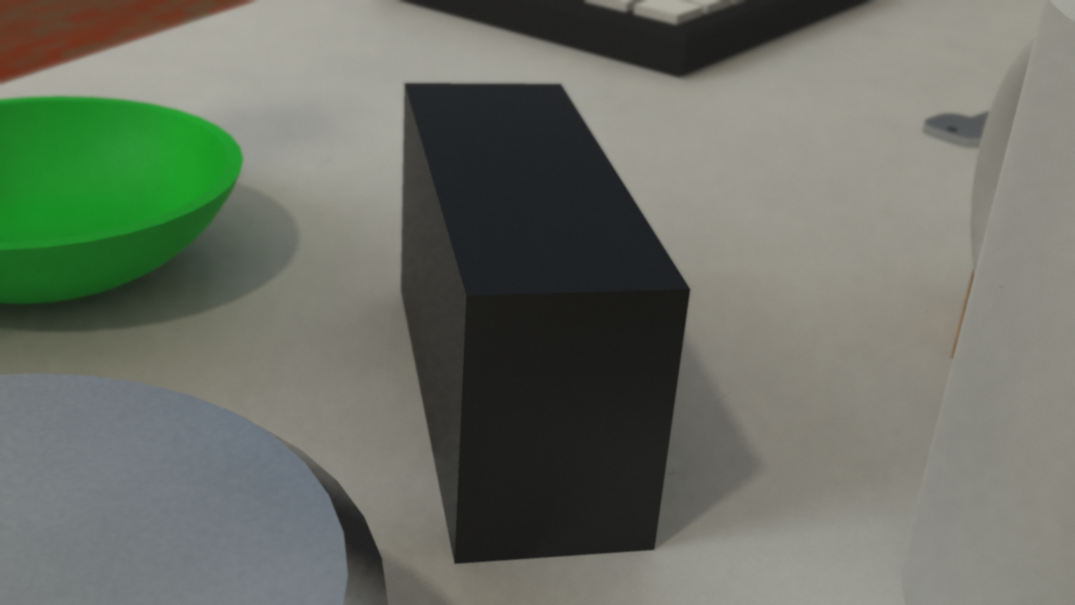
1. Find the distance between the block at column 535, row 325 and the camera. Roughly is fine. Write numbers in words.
Sixteen centimetres.
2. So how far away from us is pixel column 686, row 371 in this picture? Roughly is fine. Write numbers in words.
Twenty-three centimetres.
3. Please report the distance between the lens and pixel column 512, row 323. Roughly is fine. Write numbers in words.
Sixteen centimetres.
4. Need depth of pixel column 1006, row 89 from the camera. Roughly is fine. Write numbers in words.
Twenty-one centimetres.
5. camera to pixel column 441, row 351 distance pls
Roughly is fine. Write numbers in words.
Nineteen centimetres.
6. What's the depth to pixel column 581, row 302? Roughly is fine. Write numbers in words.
Sixteen centimetres.
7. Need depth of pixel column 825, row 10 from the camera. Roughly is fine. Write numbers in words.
Forty-six centimetres.
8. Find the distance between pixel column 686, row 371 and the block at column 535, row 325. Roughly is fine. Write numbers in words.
Seven centimetres.
